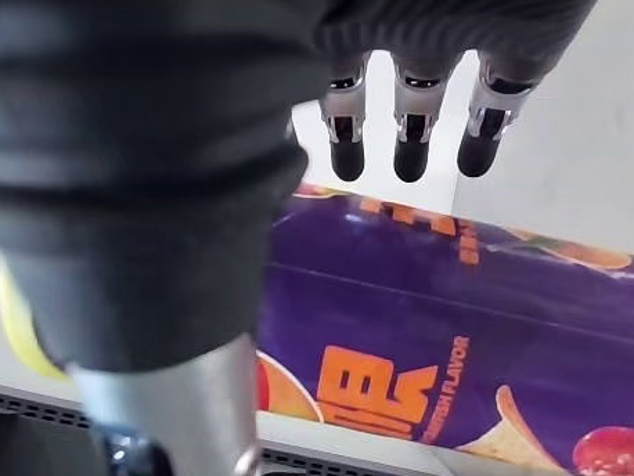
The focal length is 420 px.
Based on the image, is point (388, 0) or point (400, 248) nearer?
point (388, 0)

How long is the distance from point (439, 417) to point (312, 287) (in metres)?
0.045

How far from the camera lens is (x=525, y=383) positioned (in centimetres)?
9.5

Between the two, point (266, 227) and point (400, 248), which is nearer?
point (266, 227)

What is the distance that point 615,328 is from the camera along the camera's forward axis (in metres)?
0.092

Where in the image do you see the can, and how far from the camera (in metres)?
(541, 353), 0.095 metres

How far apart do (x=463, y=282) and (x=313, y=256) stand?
0.036 meters

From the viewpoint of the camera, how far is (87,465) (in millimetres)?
621

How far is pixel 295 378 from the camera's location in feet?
0.334

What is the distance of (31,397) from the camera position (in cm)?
66.3

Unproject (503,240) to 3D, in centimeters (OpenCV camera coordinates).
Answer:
(4.6, 0.1, 10.0)

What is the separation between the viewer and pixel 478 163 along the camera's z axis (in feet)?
0.537

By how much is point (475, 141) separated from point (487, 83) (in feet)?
0.142

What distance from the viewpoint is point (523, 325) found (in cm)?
9.5

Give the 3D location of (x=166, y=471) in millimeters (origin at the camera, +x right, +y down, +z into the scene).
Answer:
(-24, 37, 68)

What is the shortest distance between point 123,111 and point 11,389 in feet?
2.644

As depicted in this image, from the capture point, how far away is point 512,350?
9.5 centimetres
